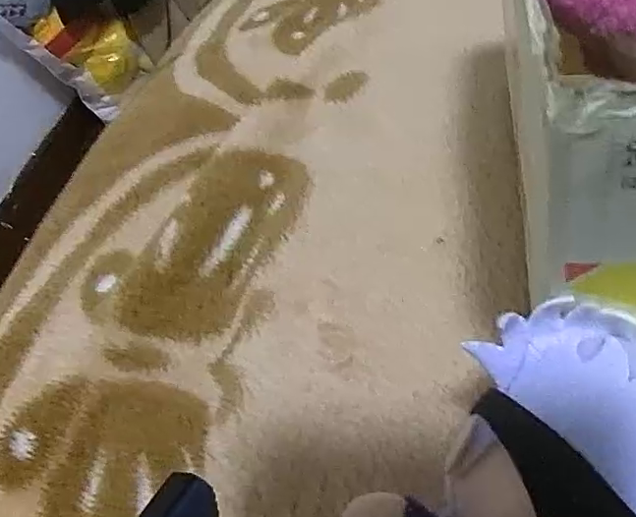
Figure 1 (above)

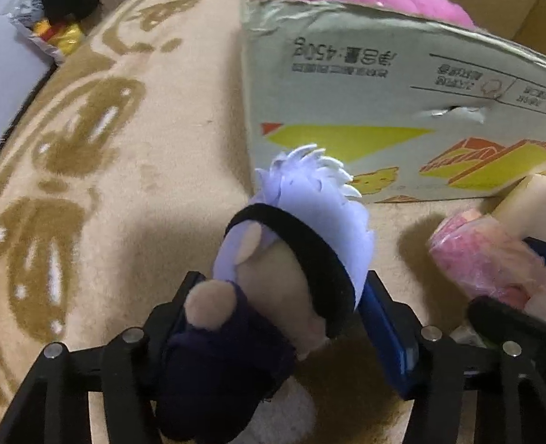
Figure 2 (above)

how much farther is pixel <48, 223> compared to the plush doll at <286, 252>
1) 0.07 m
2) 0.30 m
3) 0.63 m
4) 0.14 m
1

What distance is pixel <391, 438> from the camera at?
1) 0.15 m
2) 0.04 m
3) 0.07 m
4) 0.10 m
4

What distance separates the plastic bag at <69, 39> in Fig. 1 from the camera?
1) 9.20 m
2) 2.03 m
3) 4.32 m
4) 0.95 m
4

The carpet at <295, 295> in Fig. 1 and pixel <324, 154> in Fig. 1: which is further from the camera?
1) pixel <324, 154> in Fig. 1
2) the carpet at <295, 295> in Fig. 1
1

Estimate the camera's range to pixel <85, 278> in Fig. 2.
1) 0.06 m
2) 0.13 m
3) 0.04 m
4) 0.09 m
2

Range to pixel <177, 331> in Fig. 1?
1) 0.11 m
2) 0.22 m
2

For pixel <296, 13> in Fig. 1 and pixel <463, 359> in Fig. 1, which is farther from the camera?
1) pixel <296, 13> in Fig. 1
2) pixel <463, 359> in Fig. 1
1

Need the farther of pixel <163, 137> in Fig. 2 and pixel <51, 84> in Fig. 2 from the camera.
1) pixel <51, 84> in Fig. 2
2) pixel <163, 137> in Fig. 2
1

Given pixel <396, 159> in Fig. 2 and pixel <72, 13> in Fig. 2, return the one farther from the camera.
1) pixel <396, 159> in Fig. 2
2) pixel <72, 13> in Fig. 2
2

